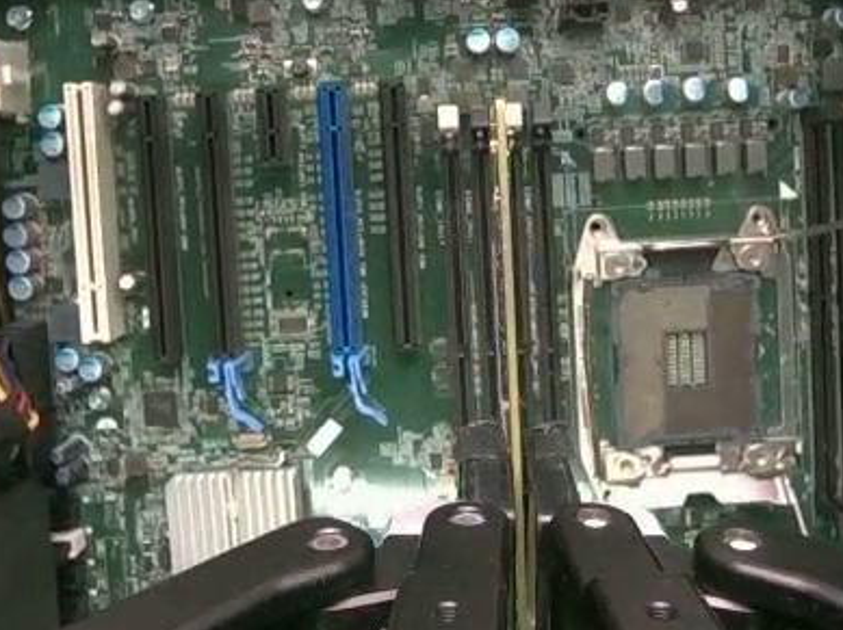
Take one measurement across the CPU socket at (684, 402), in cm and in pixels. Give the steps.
Real size ≈ 8.8 cm
Opposite edges: (680, 239), (687, 498)
Size in the image = sqrt((687 - 680)^2 + (498 - 239)^2) = 259 px
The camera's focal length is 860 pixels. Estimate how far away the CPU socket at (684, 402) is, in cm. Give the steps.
Depth = focal length * real size / size in the image = 860 * 8.8 / 259 = 29.2 cm
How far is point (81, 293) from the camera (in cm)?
27.9
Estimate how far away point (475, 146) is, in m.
0.28
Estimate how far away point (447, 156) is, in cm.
29.0
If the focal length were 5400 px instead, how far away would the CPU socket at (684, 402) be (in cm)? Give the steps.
Depth = focal length * real size / size in the image = 5400 * 8.8 / 259 = 183.5 cm
